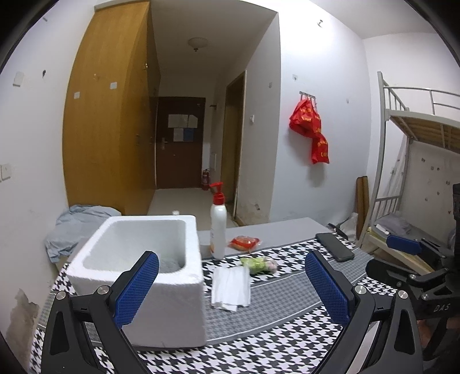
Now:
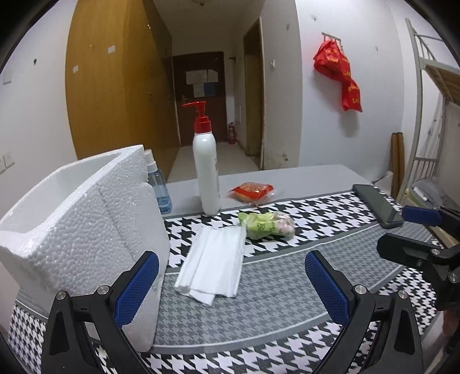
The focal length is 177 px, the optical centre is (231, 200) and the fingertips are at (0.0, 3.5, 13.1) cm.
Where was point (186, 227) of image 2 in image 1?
[204, 267]
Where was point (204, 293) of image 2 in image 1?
[231, 305]
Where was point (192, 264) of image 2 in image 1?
[219, 289]
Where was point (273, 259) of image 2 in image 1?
[266, 284]
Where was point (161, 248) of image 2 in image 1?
[200, 282]
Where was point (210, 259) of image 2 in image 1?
[229, 286]
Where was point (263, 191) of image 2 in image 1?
[253, 243]
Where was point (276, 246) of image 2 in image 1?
[266, 277]
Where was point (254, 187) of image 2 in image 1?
[247, 239]
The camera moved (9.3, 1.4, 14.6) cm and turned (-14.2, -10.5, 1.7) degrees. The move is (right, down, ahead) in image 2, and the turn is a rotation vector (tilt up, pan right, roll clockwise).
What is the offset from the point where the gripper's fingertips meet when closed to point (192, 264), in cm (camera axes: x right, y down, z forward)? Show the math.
Same point in image 1: (219, 289)
Lens distortion: small
With the camera's turn undone = (219, 289) rotated by (14.2, 10.5, -1.7) degrees = (253, 239)
Shift in x = 253 − 192 = 61 px
Pixels from centre = 253 − 231 = 22 px
Depth = (focal length × move right − pixels from centre × move ahead) ÷ shift = (177 × 9.3 − 22 × 14.6) ÷ 61 = (1646.1 − 321.2) ÷ 61 = 1324.9 ÷ 61 = 21.7 cm
Right of the camera ≈ -5.1 cm
Down from the camera ≈ 8.4 cm
From the fingertips = (right, down, depth) − fingertips = (-5.1, 8.4, 21.7) − (0.0, 3.5, 13.1) = (-5.1, 4.9, 8.6) cm
Between the fingers? no
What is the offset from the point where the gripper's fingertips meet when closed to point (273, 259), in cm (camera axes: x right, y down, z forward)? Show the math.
Same point in image 1: (266, 284)
Lens distortion: too large to triangulate
Estimated depth ≈ 23.2 cm
Right of the camera ≈ 5.8 cm
Down from the camera ≈ 8.3 cm
From the fingertips = (right, down, depth) − fingertips = (5.8, 8.3, 23.2) − (0.0, 3.5, 13.1) = (5.8, 4.8, 10.1) cm
Between the fingers? no
